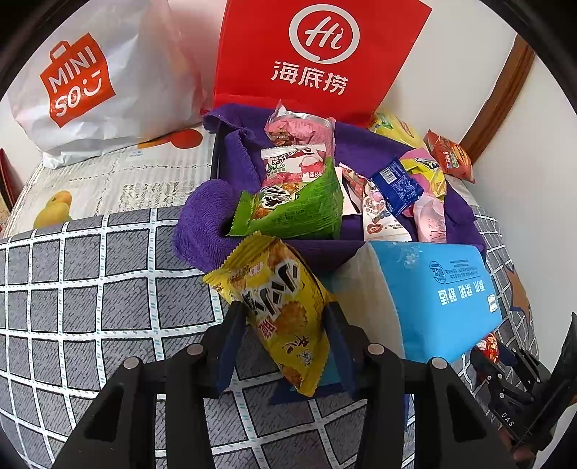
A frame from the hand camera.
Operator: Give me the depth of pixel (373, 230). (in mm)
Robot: About 170 mm.
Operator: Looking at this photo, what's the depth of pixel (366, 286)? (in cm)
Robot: About 12.2 cm.
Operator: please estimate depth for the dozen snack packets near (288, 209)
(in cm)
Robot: About 12.2 cm.
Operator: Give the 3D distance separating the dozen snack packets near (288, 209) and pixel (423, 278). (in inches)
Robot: About 3.5 in.
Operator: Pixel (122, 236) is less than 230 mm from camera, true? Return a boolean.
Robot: True
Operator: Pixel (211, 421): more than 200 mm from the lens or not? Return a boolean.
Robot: False
